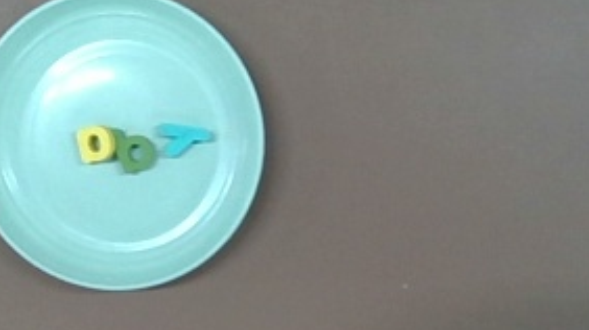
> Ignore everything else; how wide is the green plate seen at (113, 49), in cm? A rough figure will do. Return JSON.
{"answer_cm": 20}
